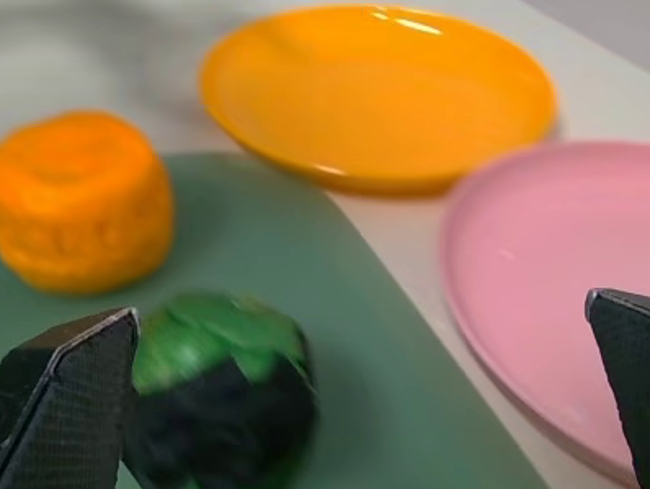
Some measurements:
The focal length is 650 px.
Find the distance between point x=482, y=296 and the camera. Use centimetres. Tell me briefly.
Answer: In camera coordinates, point x=482, y=296 has a depth of 26.5 centimetres.
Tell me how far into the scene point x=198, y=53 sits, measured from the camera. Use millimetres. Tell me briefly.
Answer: In camera coordinates, point x=198, y=53 has a depth of 430 millimetres.
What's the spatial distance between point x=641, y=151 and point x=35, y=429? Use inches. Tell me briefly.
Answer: Point x=35, y=429 lies at a distance from point x=641, y=151 of about 13.1 inches.
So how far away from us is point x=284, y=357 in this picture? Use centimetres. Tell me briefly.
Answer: Relative to the camera, point x=284, y=357 sits at a depth of 17.8 centimetres.
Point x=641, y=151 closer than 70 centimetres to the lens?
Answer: yes
